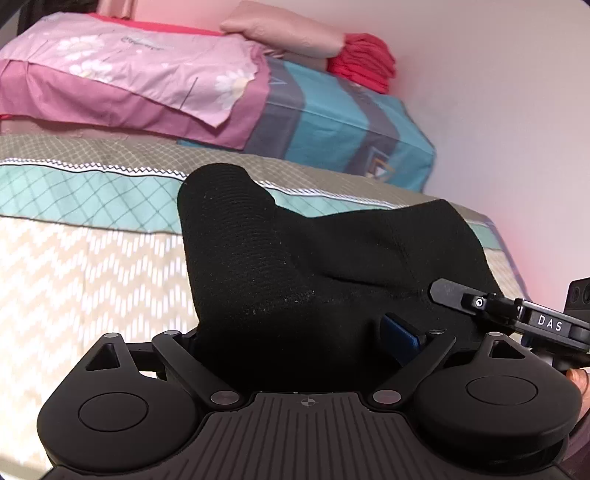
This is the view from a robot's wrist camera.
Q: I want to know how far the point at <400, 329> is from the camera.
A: ~11.7 centimeters.
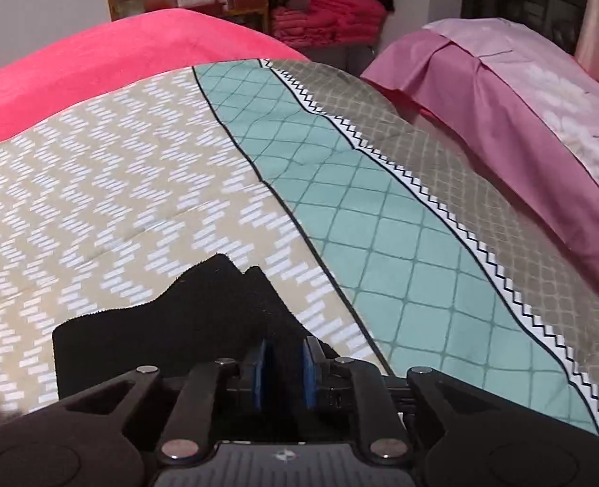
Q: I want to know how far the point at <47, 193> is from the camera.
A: ~26.7 centimeters.
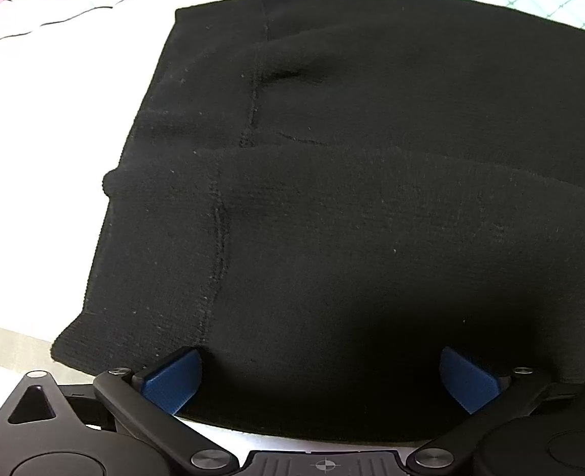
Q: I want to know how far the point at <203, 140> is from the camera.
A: ~17.4 centimeters.
